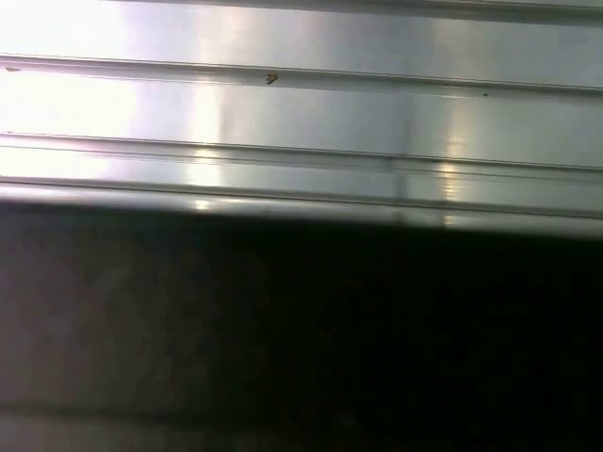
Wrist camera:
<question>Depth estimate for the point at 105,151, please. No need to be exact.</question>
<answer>approx. 20 cm</answer>
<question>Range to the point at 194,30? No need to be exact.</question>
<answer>approx. 19 cm</answer>
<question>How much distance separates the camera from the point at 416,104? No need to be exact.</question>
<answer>approx. 20 cm</answer>
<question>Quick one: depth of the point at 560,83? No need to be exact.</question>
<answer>approx. 19 cm</answer>
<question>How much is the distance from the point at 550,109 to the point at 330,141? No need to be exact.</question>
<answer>approx. 12 cm</answer>
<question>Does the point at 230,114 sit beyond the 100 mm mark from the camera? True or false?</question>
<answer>true</answer>
